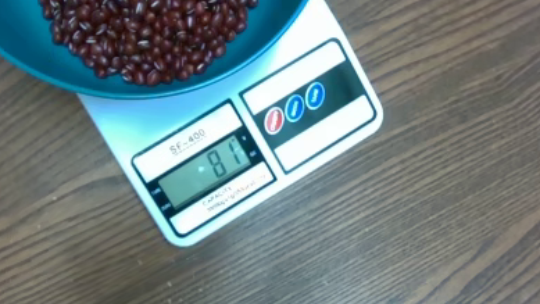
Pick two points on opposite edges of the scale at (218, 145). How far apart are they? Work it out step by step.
Actual size ≈ 15.2 cm
Opposite edges: (126, 175), (348, 43)
Size in pixels = √((348 − 126)² + (175 − 43)²) = 258 px
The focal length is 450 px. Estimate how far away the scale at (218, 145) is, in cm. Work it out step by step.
Depth = focal length × actual size / size in pixels = 450 × 15.2 / 258 = 26.5 cm
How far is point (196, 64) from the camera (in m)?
0.232
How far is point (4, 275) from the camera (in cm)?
27.2
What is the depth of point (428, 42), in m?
0.292
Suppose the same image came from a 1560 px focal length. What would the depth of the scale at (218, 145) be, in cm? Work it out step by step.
Depth = focal length × actual size / size in pixels = 1560 × 15.2 / 258 = 91.9 cm
